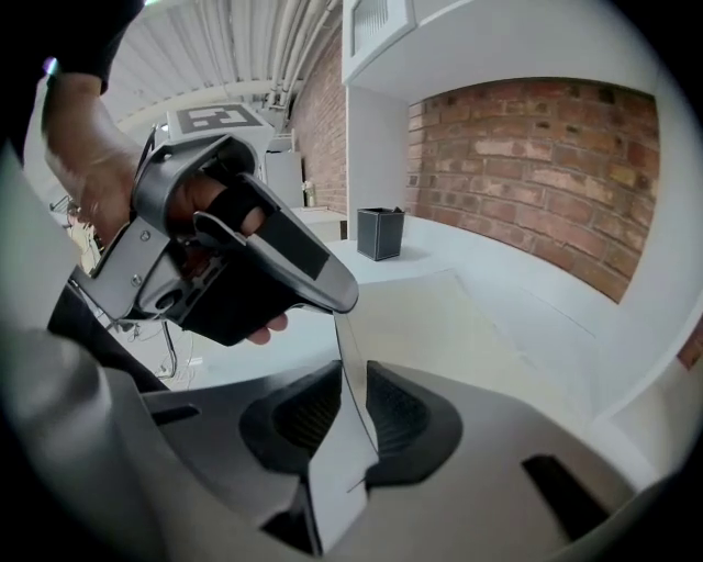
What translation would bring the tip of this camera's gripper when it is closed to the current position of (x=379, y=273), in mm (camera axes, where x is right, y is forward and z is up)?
(62, 253, 71)

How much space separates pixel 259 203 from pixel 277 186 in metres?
2.64

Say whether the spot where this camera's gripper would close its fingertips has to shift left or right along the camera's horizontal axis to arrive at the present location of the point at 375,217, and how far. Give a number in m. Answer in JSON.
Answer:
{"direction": "right", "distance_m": 0.055}

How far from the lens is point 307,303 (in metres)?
0.12

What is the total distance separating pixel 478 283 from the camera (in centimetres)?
31.8

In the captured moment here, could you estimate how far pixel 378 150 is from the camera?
46.3 centimetres

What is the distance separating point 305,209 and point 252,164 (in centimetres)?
169.0

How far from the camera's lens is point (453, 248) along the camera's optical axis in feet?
1.49

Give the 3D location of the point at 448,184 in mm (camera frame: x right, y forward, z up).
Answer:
(325, 482, 336)

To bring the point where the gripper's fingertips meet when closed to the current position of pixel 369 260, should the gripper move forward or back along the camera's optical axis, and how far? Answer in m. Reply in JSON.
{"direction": "forward", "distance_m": 0.315}

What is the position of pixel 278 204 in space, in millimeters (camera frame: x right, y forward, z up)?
(-50, 98, 51)

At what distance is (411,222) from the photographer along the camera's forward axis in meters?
0.58

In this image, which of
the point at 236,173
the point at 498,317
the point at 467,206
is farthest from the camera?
the point at 467,206

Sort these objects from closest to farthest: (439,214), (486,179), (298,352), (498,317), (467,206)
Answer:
1. (298,352)
2. (498,317)
3. (486,179)
4. (467,206)
5. (439,214)

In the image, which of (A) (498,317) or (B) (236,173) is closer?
(B) (236,173)

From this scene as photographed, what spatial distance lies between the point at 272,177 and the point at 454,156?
95.99 inches

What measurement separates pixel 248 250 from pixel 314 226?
1051mm

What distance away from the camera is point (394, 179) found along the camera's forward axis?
541mm

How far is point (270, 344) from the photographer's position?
7.84 inches

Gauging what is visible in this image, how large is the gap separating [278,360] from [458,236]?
0.52 m

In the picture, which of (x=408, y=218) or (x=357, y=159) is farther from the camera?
(x=408, y=218)

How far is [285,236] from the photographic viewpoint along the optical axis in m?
0.10

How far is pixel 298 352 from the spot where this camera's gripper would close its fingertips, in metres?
0.11

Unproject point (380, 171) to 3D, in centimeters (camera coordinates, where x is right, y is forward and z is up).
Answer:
(8.9, 50.3, 37.7)

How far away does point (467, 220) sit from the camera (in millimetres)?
462

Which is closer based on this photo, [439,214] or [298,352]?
[298,352]

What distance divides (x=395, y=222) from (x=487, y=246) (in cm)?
25.1
